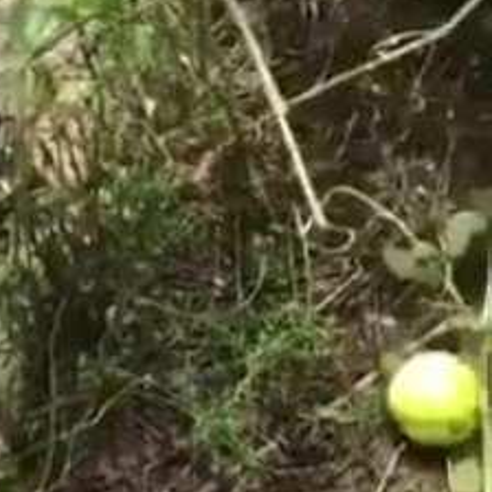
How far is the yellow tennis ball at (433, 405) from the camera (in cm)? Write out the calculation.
Edges: (433, 350), (433, 449)
Real size ≈ 7.0 cm
Size in the image = 449 − 350 = 99 px
Focal length ≈ 2510 px
Distance = focal length × real size ÷ size in the image = 2510 × 7.0 ÷ 99 = 177.5 cm
